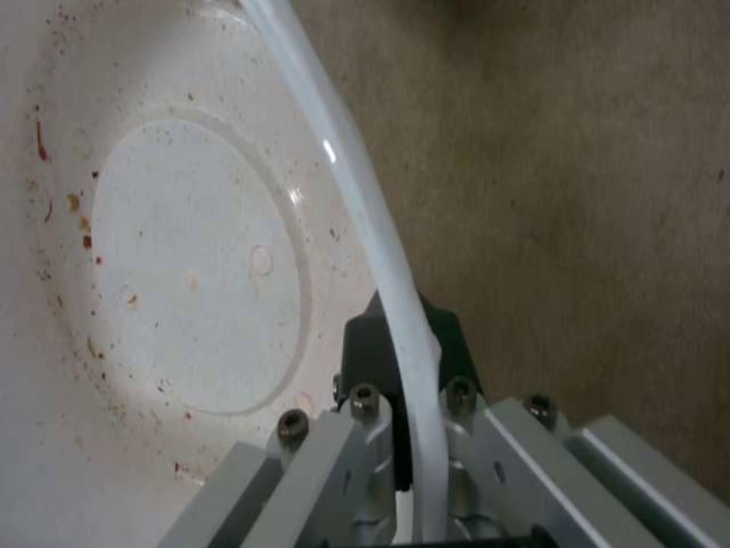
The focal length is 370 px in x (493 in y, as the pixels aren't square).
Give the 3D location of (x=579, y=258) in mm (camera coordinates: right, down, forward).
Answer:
(380, -22, 651)

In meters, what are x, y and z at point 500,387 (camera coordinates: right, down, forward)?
(0.268, 0.165, 0.726)

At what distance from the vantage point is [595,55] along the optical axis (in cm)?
61.1

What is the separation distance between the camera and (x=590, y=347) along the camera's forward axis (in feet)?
2.168

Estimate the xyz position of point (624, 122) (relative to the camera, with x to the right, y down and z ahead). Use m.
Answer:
(0.432, -0.190, 0.607)

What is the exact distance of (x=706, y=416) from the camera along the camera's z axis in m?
0.616

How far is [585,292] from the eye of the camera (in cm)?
65.3

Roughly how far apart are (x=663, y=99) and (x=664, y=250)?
182mm

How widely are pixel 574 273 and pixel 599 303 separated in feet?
0.186

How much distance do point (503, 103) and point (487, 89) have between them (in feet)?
0.119

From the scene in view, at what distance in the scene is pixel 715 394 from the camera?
0.608m

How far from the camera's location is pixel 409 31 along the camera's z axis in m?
0.712

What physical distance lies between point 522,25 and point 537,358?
450 mm

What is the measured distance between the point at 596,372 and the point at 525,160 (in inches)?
12.35

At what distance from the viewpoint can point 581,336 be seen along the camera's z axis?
66.3 centimetres

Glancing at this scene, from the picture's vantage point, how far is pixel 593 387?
0.667 meters

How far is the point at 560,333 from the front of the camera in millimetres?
675

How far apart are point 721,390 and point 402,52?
70.4 centimetres
